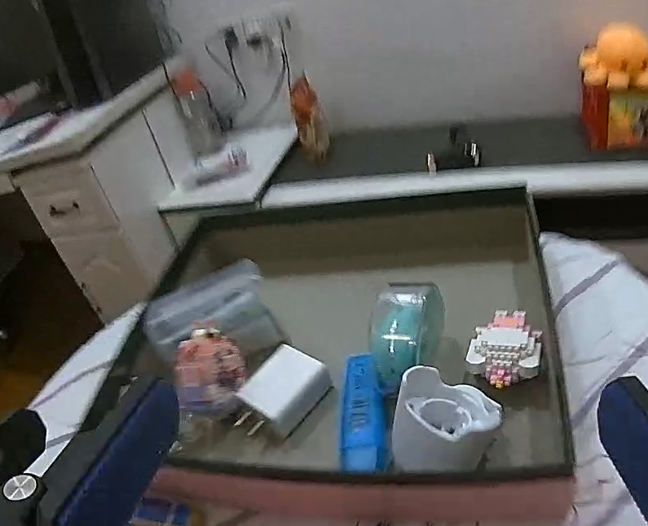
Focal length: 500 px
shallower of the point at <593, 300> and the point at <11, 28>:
The point at <593, 300>.
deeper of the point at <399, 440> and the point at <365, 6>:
The point at <365, 6>.
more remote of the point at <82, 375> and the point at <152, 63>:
The point at <152, 63>.
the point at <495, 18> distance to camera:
110.5 cm.
